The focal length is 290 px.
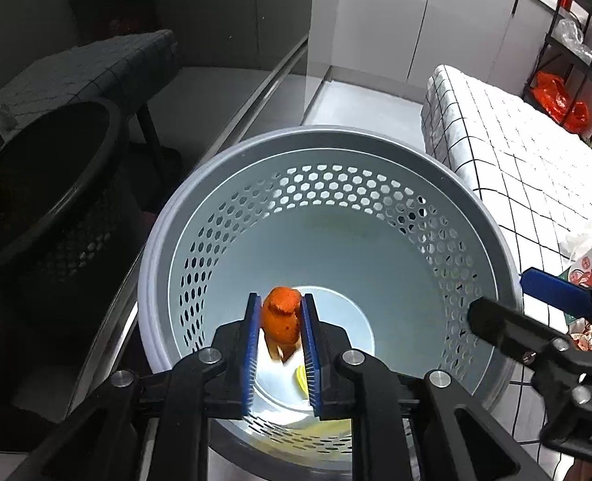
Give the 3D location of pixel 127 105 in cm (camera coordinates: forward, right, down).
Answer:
(17.4, -12.9, -10.4)

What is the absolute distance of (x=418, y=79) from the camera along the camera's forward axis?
1.03m

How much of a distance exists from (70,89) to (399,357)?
389 millimetres

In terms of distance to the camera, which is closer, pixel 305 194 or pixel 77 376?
pixel 77 376

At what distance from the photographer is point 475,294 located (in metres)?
0.20

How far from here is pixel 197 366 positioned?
0.239 feet

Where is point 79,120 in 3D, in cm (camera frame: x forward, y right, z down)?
(13.7, -14.3, -7.9)

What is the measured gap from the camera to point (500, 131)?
0.32 metres

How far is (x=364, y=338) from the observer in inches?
13.95

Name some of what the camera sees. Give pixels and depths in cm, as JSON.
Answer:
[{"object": "orange peel", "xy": [280, 321], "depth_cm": 11.4}]

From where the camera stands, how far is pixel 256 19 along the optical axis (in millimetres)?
313

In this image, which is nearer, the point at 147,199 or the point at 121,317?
the point at 121,317

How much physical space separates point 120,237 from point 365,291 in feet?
0.96

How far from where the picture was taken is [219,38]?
25.4 centimetres

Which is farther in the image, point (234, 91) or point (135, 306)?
point (234, 91)

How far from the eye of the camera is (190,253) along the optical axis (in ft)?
0.67

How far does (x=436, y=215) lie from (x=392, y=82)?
112.9cm

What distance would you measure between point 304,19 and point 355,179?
515 millimetres
